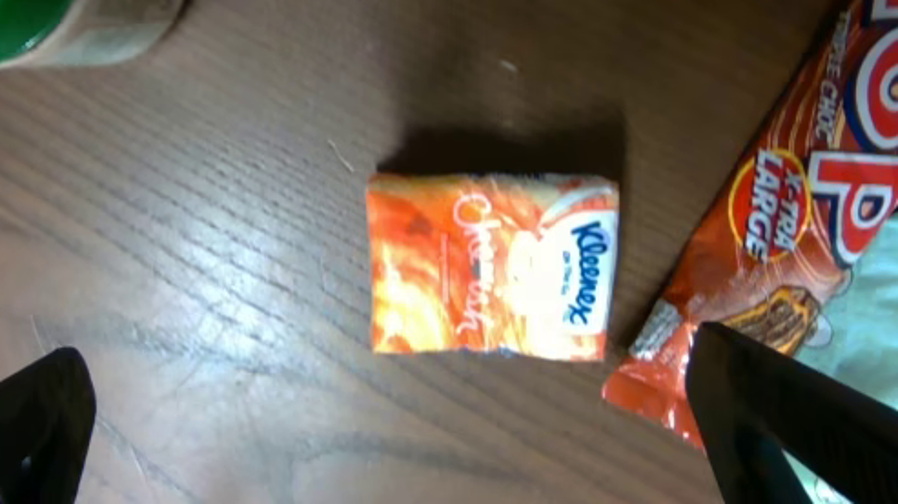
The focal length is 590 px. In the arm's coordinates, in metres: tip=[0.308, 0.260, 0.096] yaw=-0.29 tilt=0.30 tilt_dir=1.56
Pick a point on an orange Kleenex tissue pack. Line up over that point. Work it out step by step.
Orange Kleenex tissue pack: at (496, 242)
Spot straight below the gripper: (398, 260)
Gap right in the picture ≈ 0.028 m
Gap up in the picture ≈ 0.005 m
Picture right, in the arm's axes = (cos(yaw), sin(yaw)) = (cos(-0.29), sin(-0.29)) = (0.958, -0.286)
Picture up, in the arm's axes = (-sin(yaw), cos(yaw)) = (0.286, 0.958)
Move = gap right × picture right + gap up × picture up = 0.028 × (0.958, -0.286) + 0.005 × (0.286, 0.958) = (0.028, -0.003) m
Target = tip + move = (0.308, 0.260) + (0.028, -0.003) = (0.336, 0.257) m
Length of the move = √(0.028² + (-0.003)²) = 0.028 m
Lined up to begin with (within 0.02 m)? 0.028 ≥ 0.02, so no
